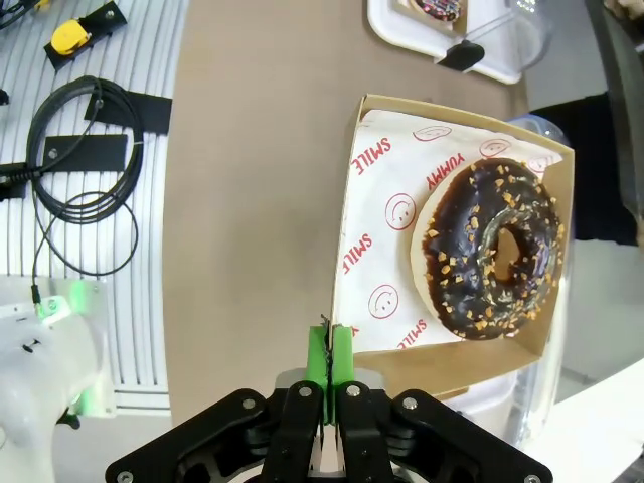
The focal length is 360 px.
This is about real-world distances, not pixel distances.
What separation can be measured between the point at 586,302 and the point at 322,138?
2.449 m

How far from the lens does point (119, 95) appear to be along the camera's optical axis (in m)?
0.479

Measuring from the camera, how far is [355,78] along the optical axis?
0.465 meters

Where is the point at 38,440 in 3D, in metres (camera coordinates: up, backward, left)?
(-0.190, -0.245, 0.282)

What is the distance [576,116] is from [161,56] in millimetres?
854

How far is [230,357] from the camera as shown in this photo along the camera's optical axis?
0.437 m

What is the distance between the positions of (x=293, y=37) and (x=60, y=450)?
0.830 metres

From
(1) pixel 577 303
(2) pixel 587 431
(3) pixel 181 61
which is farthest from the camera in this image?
(1) pixel 577 303

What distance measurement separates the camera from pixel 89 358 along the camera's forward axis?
0.460 meters

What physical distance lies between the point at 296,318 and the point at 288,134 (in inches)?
9.20

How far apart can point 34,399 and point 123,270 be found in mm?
274

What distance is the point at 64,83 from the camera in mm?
457

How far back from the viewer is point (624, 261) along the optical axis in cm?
217.1

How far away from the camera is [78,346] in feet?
1.440

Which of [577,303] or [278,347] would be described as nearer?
[278,347]

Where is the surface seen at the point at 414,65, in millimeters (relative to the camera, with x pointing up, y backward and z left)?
(277, -493, -138)

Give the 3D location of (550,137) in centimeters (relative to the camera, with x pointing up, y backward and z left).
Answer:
(12.9, -35.0, -26.3)

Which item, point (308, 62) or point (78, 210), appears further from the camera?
point (78, 210)

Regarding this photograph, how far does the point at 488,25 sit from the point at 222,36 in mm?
464

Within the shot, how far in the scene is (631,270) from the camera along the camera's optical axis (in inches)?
85.49

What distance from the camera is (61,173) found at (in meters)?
0.470

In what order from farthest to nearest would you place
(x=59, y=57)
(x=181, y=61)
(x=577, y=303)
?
(x=577, y=303) → (x=59, y=57) → (x=181, y=61)

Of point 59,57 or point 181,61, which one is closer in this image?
point 181,61
